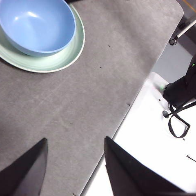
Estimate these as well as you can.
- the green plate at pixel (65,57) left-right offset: 0.02 metres to the left.
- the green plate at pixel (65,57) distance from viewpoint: 0.39 metres.
